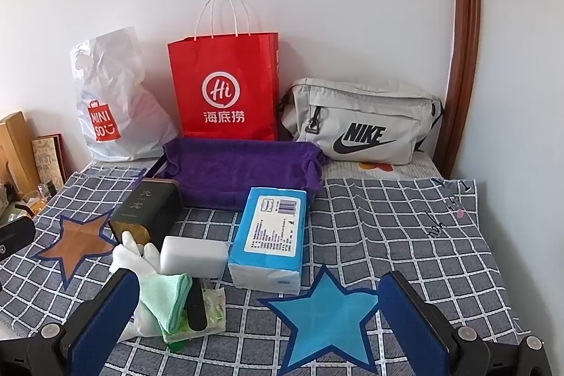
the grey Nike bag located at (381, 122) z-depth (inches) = 22.2
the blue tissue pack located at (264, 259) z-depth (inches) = 13.2
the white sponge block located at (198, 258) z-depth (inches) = 13.0
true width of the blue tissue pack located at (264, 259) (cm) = 8.9
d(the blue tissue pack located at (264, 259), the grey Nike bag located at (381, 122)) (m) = 0.419
